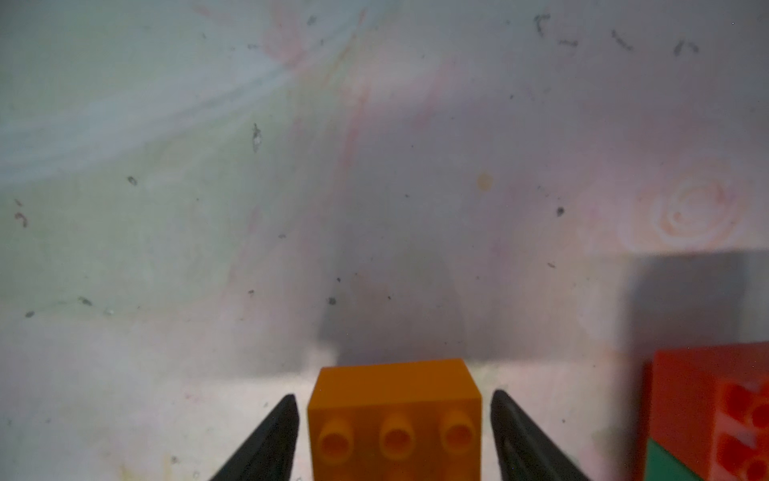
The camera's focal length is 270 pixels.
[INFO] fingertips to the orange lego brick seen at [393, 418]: 2.3 cm.
